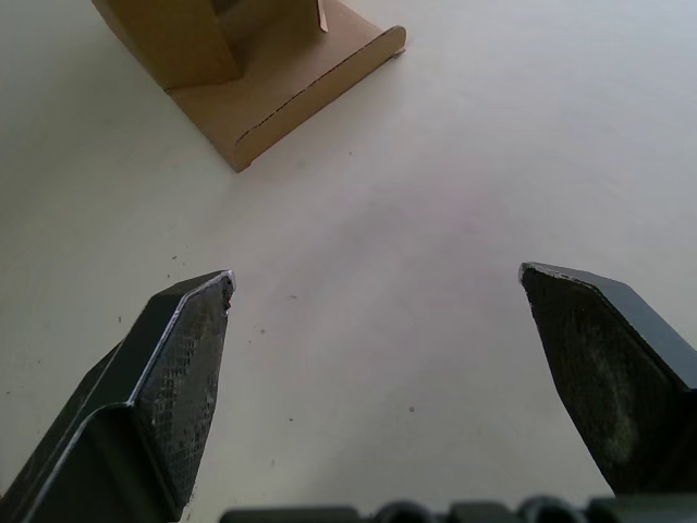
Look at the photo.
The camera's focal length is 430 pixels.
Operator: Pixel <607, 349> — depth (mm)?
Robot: Its depth is about 71 millimetres.
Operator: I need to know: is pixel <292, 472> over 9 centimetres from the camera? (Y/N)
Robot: Y
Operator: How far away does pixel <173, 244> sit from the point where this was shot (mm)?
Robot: 177 millimetres or so.
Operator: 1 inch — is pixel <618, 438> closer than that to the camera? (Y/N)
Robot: N
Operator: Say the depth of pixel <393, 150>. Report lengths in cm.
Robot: Somewhere near 17.8 centimetres.
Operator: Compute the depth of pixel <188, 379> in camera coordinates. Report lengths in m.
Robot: Approximately 0.073 metres.
